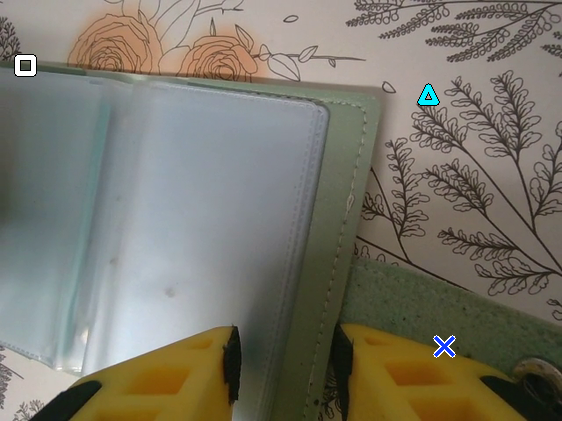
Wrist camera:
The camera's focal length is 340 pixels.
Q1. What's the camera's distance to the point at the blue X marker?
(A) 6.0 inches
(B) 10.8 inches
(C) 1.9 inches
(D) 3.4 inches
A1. D

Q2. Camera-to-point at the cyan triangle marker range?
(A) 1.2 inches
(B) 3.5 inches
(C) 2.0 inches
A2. B

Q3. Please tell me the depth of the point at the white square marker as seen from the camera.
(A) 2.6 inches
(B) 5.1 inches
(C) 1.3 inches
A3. B

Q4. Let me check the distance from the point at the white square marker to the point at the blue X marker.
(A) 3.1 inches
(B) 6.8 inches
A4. B

